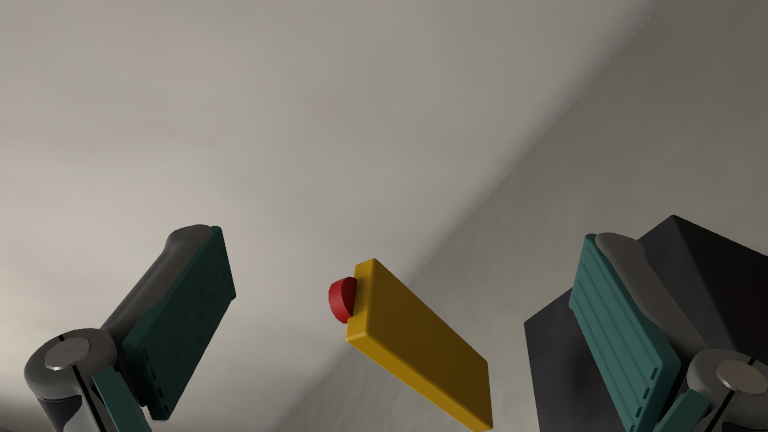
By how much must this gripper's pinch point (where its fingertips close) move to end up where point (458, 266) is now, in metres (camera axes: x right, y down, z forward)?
(0.119, 0.070, 0.663)

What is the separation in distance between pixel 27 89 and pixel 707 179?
2.958 ft

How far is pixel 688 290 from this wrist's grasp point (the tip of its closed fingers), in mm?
195

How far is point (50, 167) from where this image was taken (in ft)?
2.824

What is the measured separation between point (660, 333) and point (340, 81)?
650 mm

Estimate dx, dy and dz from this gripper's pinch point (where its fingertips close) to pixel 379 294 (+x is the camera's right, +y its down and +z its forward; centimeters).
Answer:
(-0.7, 2.5, 10.3)

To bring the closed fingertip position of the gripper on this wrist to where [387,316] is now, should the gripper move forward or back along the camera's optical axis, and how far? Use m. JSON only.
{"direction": "forward", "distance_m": 0.101}

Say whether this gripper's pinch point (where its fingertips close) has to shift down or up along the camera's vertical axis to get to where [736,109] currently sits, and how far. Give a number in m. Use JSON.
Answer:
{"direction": "up", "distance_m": 0.105}

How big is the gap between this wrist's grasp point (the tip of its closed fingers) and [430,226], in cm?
77.8

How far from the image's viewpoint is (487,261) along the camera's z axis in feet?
2.352

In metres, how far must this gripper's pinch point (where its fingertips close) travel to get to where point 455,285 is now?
0.667

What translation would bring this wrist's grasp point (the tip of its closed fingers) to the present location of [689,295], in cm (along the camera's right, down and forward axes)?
(15.4, 2.8, 11.5)

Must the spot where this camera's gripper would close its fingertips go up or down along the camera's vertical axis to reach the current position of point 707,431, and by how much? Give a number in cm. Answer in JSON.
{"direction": "down", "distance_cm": 2.1}

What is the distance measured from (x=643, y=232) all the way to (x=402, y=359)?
1.097ft

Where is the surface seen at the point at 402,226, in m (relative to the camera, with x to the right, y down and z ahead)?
(0.035, 0.020, 0.914)

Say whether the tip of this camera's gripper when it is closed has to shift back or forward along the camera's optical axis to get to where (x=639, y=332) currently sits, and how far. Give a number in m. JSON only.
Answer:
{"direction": "back", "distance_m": 0.038}

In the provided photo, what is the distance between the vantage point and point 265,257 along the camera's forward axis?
3.322 ft

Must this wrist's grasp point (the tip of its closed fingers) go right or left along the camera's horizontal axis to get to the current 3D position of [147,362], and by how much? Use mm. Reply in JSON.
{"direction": "left", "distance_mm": 52}

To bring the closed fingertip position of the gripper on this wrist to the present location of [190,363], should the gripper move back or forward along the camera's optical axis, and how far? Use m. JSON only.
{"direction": "back", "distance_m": 0.021}

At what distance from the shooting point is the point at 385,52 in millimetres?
659
